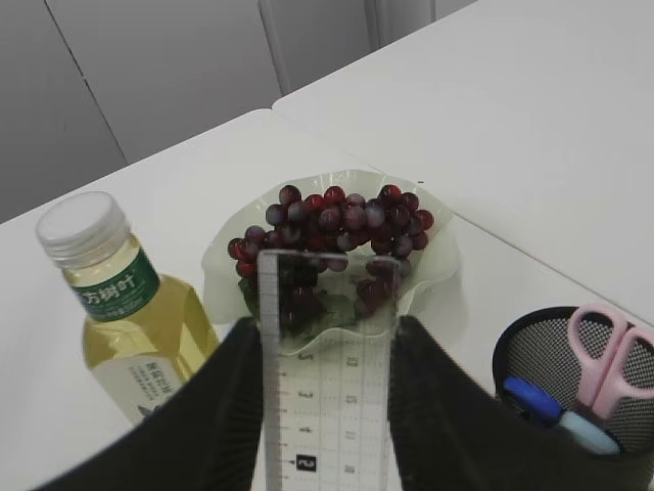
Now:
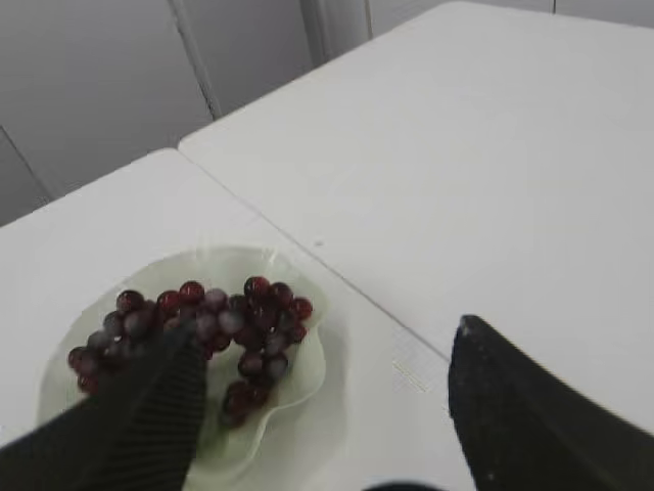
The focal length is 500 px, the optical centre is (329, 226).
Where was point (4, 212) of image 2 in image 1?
[86, 175]
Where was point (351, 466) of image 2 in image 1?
[477, 344]
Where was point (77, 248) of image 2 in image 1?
[192, 184]
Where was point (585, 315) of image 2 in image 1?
out of view
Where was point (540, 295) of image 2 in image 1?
[639, 221]
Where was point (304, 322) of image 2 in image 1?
[426, 232]
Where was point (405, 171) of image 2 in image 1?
[495, 125]
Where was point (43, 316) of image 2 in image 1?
[172, 235]
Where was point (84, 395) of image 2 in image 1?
[242, 278]
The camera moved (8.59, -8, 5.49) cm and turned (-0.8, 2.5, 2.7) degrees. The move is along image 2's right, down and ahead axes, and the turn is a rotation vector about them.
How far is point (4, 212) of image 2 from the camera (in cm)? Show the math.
Match in image 1: (86, 175)
Lens distortion: small
Corrected for the turn = (86, 175) rotated by (0.8, -2.5, -2.7) degrees = (56, 179)
Disparity in x = 56 − 4 = 52 px
Pixels from centre = 56 − 329 = -273 px
Depth = (focal length × move right − pixels from centre × move ahead) ÷ disparity = (500 × 8.59 − (-273) × 5.49) ÷ 52 = (4295 − (-1498.77)) ÷ 52 = 5793.77 ÷ 52 = 111.4 cm
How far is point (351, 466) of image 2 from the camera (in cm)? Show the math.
Match in image 1: (477, 344)
Lens distortion: small
Corrected for the turn = (477, 344) rotated by (0.8, -2.5, -2.7) degrees = (458, 329)
Disparity in y = 329 − 466 = -137 px
Pixels from centre = 329 − 226 = 103 px
Depth = (focal length × move down − pixels from centre × move ahead) ÷ disparity = (500 × (-8) − 103 × 5.49) ÷ (-137) = (-4000 − 565.47) ÷ (-137) = -4565.47 ÷ (-137) = 33.3 cm
